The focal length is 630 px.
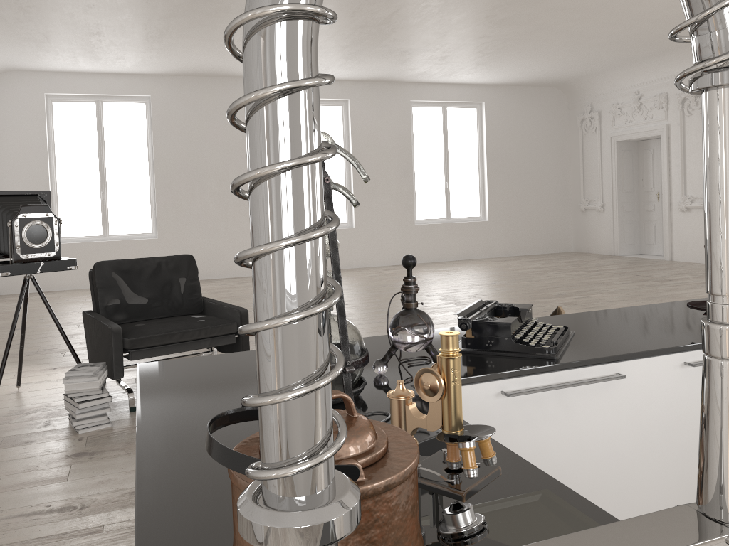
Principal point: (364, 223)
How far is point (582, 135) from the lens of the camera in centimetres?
1420

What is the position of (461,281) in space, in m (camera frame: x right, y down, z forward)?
(1.56, 0.95, 10.11)

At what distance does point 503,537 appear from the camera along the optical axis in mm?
836

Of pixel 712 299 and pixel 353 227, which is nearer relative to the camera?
pixel 712 299

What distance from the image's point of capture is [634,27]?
31.1ft

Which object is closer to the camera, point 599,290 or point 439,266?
point 599,290

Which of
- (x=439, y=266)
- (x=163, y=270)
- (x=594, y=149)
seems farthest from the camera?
(x=594, y=149)

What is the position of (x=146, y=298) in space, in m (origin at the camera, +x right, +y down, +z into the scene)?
(-1.70, 0.59, 4.90)

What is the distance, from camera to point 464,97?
44.8 feet

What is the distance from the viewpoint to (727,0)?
0.65ft

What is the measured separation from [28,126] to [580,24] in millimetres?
9173

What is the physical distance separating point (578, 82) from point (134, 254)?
9.86m

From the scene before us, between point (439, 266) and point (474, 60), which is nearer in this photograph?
point (474, 60)

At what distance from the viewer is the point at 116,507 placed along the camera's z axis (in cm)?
284

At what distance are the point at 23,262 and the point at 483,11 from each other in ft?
21.2

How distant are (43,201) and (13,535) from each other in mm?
2759

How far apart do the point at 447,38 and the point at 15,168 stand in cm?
758

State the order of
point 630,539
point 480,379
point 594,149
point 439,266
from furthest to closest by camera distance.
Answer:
point 594,149 → point 439,266 → point 480,379 → point 630,539

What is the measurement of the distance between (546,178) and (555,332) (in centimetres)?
1295

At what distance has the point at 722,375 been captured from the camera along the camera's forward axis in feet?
0.70

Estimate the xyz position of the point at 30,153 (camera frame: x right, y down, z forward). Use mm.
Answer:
(-5750, -1188, 10849)

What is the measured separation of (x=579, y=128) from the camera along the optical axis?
14.2 metres

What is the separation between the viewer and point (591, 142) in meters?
13.9
